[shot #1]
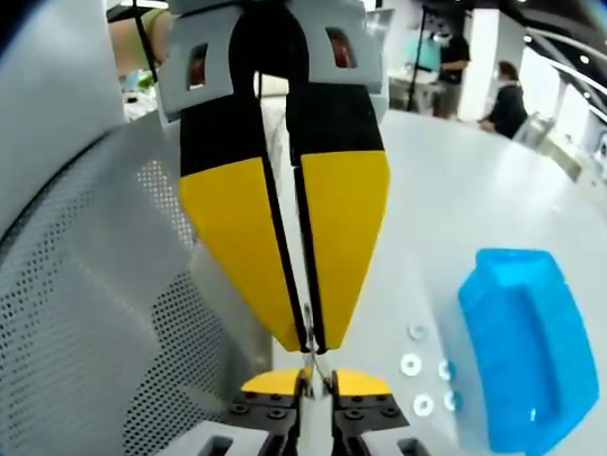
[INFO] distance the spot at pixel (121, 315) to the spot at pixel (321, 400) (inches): 6
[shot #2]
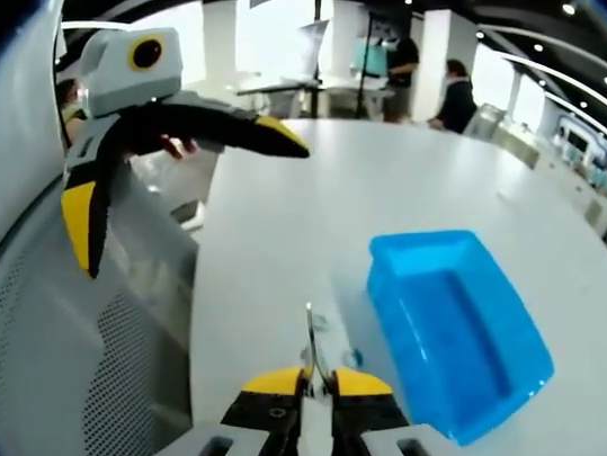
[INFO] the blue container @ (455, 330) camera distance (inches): 7
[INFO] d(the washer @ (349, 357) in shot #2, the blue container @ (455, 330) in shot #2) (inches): 4
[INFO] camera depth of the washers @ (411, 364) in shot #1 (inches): 6
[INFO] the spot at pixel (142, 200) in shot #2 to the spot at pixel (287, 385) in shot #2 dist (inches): 9
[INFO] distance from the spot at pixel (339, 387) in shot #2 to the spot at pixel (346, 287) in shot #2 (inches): 6
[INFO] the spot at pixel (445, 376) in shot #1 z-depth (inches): 5
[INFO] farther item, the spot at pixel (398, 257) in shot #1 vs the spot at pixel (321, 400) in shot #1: spot at pixel (398, 257) in shot #1
